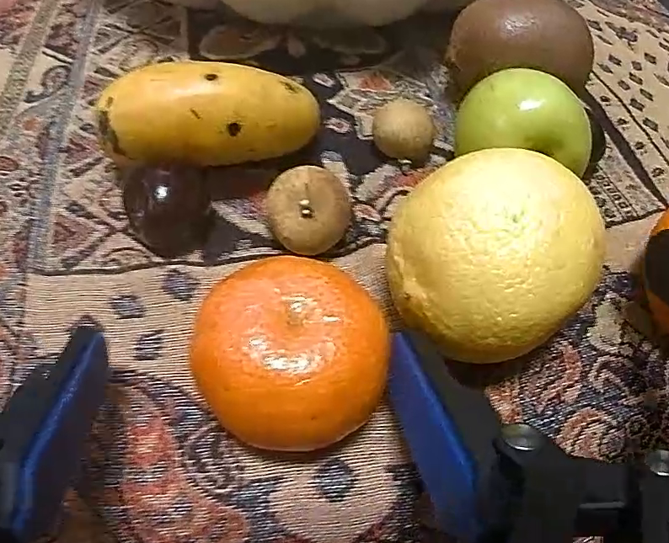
Comparing the point at x=586, y=376 with the point at x=271, y=41, the object at greater depth is the point at x=271, y=41.
Between the point at x=361, y=141 and the point at x=112, y=316, the one that comes first in depth is the point at x=112, y=316.
Weighing the point at x=256, y=124 against the point at x=629, y=98 for camera distance, the nearer is the point at x=256, y=124.
The camera is separated from the point at x=569, y=346 by 15 cm.
The direct distance between the point at x=361, y=141 and the point at x=256, y=124 works out to 5 cm.
